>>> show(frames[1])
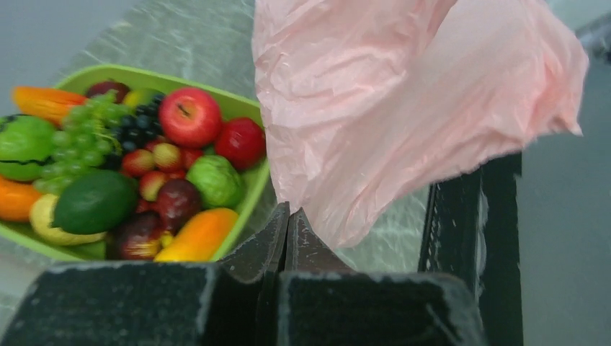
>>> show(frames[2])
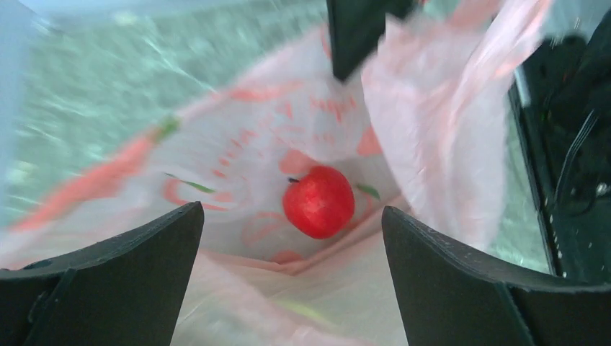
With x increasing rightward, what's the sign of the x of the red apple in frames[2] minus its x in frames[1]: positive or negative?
Positive
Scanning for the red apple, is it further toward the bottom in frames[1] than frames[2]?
No
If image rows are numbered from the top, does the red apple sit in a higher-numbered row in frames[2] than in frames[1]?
Yes
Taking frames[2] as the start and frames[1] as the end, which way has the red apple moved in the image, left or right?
Left
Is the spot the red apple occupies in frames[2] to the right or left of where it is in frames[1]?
Right
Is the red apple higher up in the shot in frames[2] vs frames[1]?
No
